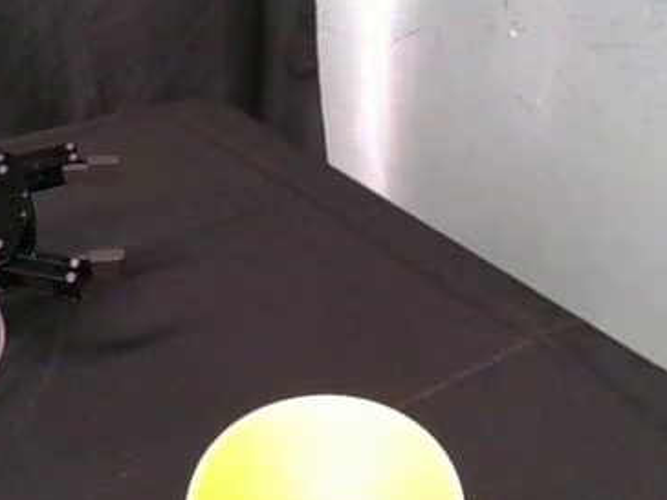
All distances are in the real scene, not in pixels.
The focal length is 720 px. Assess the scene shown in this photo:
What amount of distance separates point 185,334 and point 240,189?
221 mm

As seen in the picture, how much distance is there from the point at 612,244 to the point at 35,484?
0.64 m

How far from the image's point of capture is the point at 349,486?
178mm

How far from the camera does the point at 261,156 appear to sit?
0.73m

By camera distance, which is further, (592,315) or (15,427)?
(592,315)

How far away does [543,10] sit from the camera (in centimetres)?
79.9

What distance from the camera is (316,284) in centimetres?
52.7

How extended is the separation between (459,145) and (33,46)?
0.53 metres

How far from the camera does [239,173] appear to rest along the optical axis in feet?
2.29

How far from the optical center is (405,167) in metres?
1.09

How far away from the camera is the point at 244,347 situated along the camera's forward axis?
46.3 cm

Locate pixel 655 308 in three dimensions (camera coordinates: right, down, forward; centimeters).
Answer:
(32.9, 6.2, 76.1)

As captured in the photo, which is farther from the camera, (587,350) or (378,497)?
(587,350)

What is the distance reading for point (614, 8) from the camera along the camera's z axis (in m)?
0.72

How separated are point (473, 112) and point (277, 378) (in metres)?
0.59

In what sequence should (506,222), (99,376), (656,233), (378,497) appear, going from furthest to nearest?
(506,222)
(656,233)
(99,376)
(378,497)

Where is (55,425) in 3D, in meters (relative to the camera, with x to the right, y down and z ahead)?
(-0.161, 0.101, 0.399)

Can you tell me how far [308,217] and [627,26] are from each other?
1.177ft

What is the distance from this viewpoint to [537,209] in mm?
875

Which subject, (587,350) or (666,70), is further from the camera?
(666,70)

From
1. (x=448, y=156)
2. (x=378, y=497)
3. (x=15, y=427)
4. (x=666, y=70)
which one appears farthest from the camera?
(x=448, y=156)

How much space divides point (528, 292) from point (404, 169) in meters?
0.60

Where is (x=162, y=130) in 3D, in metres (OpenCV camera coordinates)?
(-0.189, -0.130, 0.798)
